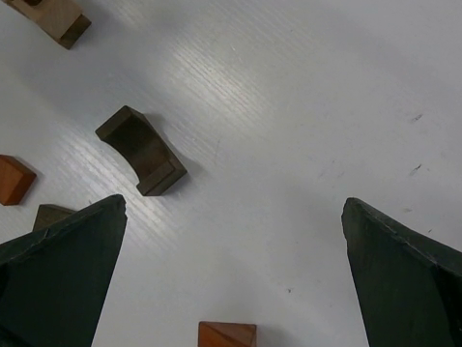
Prompt: An arrow in the image starts at the dark brown arch block at x=140, y=150 and ends at the reddish-brown cube at x=7, y=179. Ignoring vertical movement, which way does it point, left or right?
Response: Left.

Prompt: Suppose another picture is butted against this photo's left edge. Is the reddish-brown cube at x=7, y=179 nearer that shared border than the opposite edge?
Response: Yes.

Prompt: If this photo were flipped top-to-bottom, on which side of centre would the dark brown arch block at x=140, y=150 be: right or left?
Response: Left.

